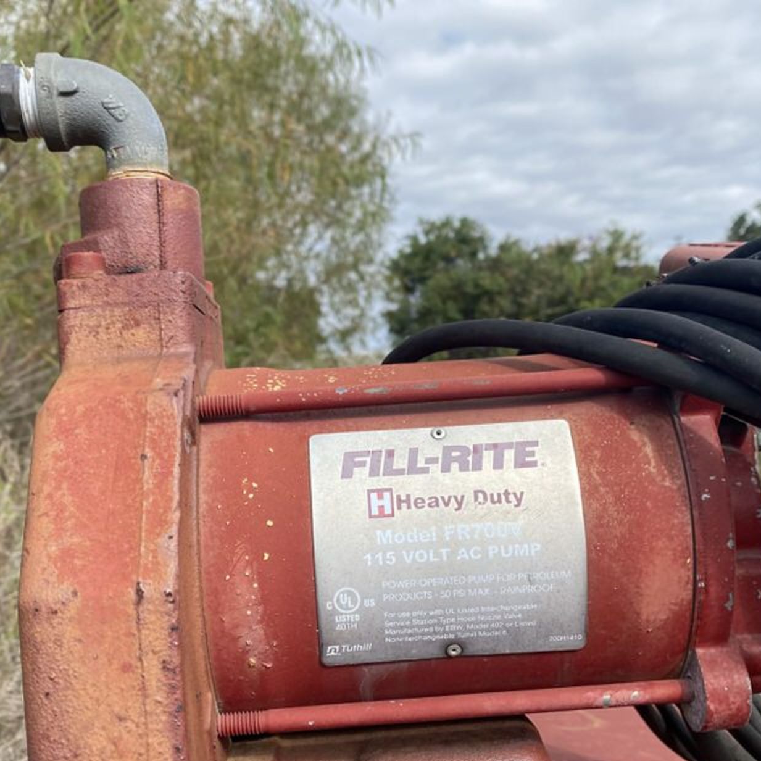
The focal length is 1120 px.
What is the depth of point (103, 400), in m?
0.41
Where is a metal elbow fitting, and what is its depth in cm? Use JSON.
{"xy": [52, 109], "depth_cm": 45.2}
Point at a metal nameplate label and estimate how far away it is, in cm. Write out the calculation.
Position in the image: (447, 543)
Edges: (314, 550), (581, 533)
Apparent size = √((581 − 314)² + (550 − 533)²) = 268 px
Physical size ≈ 9.9 cm
Depth = focal length × physical size ÷ apparent size = 1120 × 9.9 ÷ 268 = 41.4 cm
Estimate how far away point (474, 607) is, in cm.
41.4
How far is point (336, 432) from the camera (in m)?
0.42
